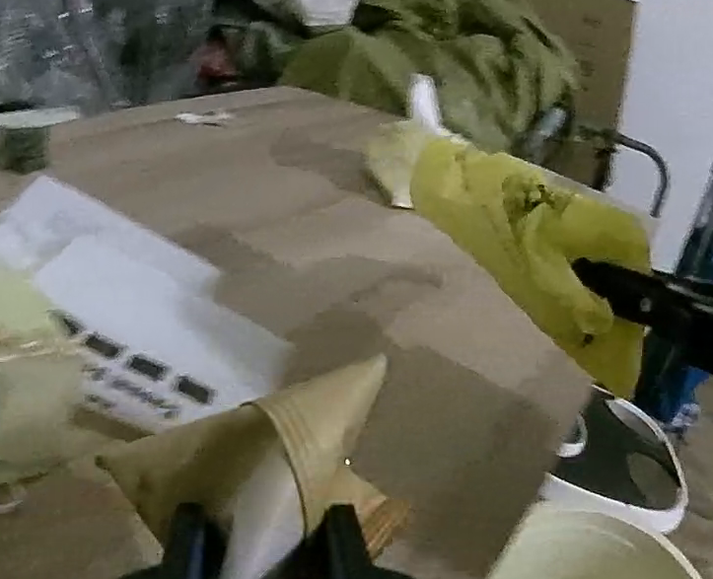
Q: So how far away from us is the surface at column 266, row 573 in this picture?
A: 10.4 cm
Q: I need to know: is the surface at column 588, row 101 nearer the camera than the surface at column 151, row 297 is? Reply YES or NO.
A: NO
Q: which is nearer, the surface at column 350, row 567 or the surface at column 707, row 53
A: the surface at column 350, row 567
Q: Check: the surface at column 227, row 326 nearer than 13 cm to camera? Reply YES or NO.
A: NO
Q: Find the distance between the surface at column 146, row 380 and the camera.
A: 21.4 cm
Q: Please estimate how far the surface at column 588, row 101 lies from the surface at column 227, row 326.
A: 199.0 cm
